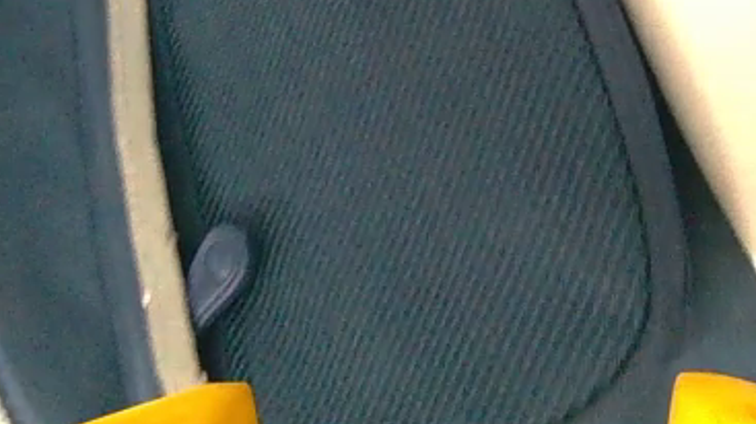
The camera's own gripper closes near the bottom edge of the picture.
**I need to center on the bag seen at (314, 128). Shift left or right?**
left

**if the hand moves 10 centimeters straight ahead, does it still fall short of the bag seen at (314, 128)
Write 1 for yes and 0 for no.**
0

